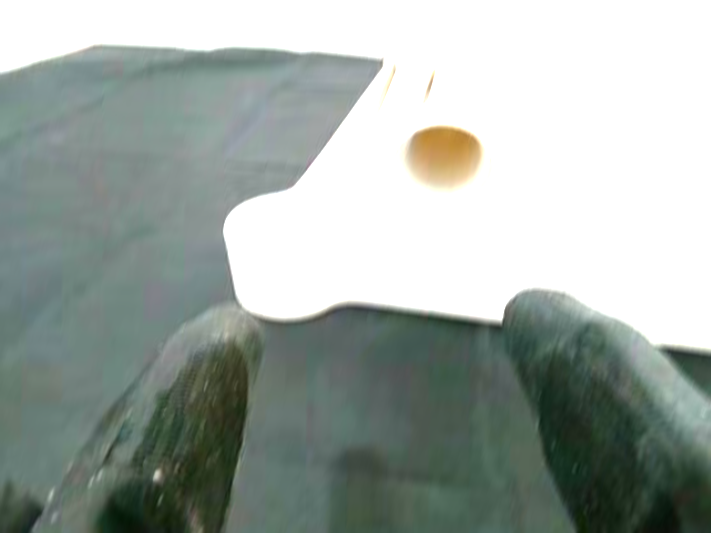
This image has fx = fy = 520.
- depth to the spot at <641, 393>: 2.6 inches
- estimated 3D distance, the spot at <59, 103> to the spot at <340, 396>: 18.5 inches
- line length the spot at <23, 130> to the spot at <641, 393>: 20.5 inches
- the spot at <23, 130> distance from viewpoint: 17.6 inches
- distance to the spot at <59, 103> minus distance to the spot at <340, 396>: 11.9 inches
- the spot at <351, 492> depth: 6.8 inches
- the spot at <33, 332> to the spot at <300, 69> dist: 18.9 inches
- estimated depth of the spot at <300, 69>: 24.5 inches
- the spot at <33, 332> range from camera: 9.2 inches
